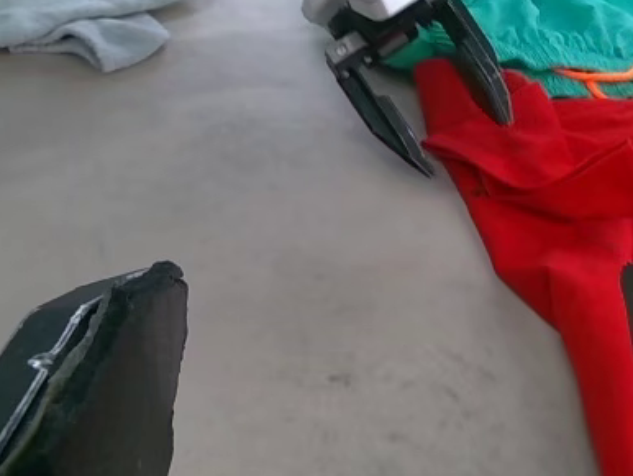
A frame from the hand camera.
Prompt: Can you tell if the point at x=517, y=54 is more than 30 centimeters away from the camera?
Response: Yes.

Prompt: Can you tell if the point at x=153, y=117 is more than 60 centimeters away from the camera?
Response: No.

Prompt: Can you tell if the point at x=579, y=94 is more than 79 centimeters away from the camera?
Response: No.

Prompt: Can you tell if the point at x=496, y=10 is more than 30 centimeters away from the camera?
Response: Yes.

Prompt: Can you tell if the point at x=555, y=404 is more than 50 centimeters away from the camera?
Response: No.

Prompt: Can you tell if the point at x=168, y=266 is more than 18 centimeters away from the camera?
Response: No.

